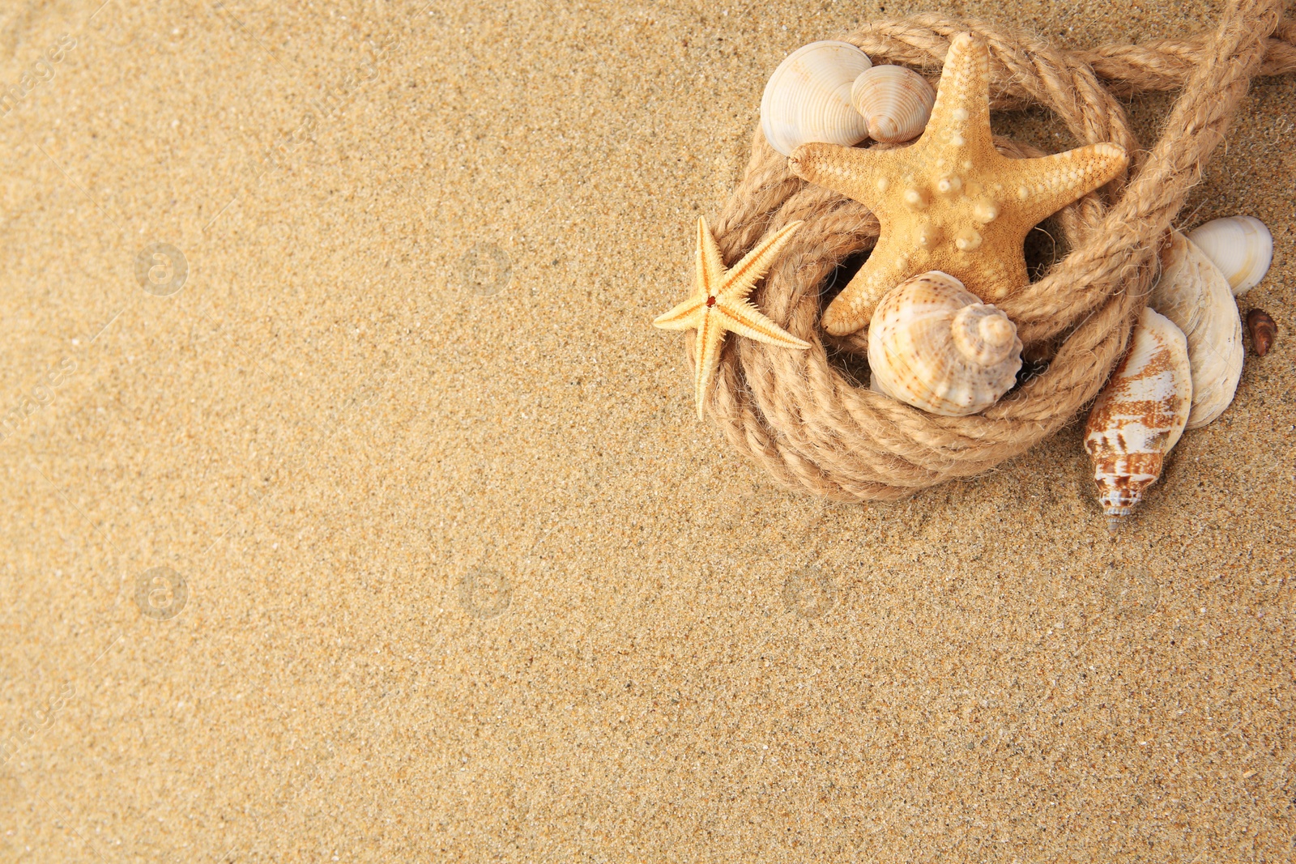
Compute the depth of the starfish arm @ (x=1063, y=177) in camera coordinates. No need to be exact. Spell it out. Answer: twenty-five centimetres
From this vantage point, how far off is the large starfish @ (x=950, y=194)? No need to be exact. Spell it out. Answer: twenty-five centimetres
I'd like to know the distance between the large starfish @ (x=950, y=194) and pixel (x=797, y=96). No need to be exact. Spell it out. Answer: six centimetres
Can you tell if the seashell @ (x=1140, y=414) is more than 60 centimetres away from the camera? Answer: no
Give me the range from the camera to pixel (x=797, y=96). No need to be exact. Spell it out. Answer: twenty-seven centimetres
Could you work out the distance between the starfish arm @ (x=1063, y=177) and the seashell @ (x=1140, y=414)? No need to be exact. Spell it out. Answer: seven centimetres
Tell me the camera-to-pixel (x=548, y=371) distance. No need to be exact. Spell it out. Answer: thirty-two centimetres
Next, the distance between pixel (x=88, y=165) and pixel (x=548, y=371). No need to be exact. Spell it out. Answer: twenty-one centimetres
